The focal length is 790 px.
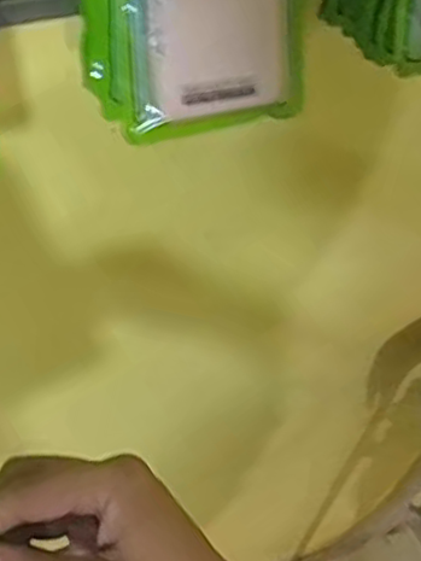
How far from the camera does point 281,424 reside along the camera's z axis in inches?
49.98

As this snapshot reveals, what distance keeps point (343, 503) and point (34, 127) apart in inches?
43.34

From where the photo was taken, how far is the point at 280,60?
439 millimetres

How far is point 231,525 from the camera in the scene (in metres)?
1.568

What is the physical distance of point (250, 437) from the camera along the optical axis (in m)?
1.254

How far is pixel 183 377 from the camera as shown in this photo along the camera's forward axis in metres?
0.997

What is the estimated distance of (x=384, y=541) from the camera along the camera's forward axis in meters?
1.532

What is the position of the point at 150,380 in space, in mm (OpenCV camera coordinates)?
(-72, 112, 950)

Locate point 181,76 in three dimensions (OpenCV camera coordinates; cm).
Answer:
(-1.5, -11.0, 41.5)

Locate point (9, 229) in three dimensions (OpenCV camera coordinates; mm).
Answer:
(-176, -44, 683)

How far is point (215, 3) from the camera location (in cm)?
40.8

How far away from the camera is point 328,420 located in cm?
135.2

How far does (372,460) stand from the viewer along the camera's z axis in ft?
4.660
